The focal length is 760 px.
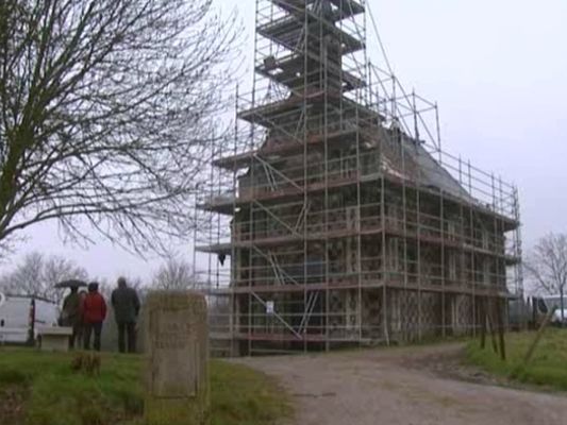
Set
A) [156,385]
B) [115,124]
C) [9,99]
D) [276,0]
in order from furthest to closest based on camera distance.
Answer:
[276,0]
[115,124]
[9,99]
[156,385]

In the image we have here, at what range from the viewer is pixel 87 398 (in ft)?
28.4

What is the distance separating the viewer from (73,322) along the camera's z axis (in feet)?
58.5

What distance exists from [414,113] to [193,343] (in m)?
29.0

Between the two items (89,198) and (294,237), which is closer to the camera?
(89,198)

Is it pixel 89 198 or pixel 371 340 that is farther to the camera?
pixel 371 340

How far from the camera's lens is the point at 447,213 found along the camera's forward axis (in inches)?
1378

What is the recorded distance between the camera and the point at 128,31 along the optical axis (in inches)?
456

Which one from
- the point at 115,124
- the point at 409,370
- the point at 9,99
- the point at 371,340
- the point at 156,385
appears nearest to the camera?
the point at 156,385

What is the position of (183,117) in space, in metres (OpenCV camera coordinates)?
(-1.63, -1.55, 12.36)

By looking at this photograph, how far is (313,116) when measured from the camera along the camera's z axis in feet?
109

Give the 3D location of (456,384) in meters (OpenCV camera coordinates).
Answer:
(3.22, 3.19, 14.08)

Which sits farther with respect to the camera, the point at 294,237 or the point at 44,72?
the point at 294,237

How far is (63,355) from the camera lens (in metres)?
11.8

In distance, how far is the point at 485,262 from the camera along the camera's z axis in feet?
124

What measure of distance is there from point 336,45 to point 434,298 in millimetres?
12598

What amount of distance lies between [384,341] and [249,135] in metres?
11.2

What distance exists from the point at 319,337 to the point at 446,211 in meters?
9.38

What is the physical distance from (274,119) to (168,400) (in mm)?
27998

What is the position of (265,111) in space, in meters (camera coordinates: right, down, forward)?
(-0.82, -4.61, 34.38)

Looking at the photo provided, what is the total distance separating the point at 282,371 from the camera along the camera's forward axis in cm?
1595

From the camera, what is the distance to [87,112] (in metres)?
11.2

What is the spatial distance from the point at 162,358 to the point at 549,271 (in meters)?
72.8
